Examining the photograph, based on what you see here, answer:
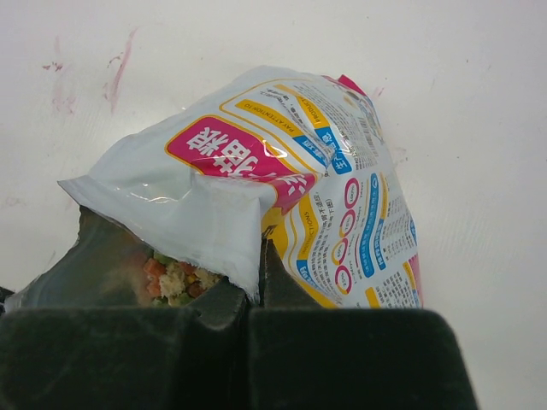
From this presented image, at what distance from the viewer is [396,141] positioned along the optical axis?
0.409 metres

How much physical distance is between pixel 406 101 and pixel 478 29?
0.424 feet

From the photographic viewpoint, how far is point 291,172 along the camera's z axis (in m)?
0.161

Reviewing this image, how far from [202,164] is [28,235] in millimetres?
391

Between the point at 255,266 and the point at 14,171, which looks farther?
the point at 14,171

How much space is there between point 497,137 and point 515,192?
71 millimetres

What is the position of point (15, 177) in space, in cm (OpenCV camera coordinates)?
(-32.8, -3.7, 41.8)

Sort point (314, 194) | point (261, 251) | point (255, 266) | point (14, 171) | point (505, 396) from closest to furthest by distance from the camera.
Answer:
point (255, 266) < point (261, 251) < point (314, 194) < point (505, 396) < point (14, 171)

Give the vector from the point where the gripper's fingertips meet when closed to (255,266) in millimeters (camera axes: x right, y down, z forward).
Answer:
(-1, 0, -38)

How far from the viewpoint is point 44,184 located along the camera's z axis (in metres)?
0.417

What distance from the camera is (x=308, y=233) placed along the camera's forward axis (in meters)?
0.174

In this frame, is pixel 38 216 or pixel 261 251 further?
pixel 38 216

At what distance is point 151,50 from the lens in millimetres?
423

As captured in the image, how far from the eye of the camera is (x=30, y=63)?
0.426 metres

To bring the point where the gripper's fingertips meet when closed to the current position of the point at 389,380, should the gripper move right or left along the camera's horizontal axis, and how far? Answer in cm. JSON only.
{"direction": "right", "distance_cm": 1.6}

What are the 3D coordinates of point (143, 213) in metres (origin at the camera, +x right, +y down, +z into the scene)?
(-0.052, 0.003, 0.131)

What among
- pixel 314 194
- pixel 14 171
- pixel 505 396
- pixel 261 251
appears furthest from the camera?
pixel 14 171

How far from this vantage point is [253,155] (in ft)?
0.503

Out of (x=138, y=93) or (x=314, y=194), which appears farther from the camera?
(x=138, y=93)

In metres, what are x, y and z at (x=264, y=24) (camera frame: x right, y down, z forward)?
(-0.014, -0.230, 0.421)

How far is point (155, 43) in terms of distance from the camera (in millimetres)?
423

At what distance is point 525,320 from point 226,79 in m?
0.465

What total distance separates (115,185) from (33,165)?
0.370 m

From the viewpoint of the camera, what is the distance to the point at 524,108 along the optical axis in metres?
0.406

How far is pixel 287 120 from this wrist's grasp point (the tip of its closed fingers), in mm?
77

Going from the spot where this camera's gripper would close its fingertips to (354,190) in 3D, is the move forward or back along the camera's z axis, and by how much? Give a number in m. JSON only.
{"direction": "forward", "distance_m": 0.066}

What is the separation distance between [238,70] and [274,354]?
431mm
